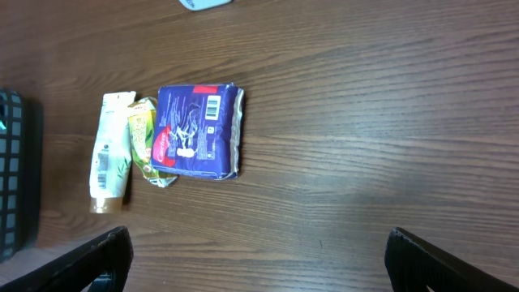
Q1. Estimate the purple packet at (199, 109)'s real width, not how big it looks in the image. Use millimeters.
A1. It measures about 126 mm.

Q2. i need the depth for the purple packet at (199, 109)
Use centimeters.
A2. Depth: 36.0 cm.

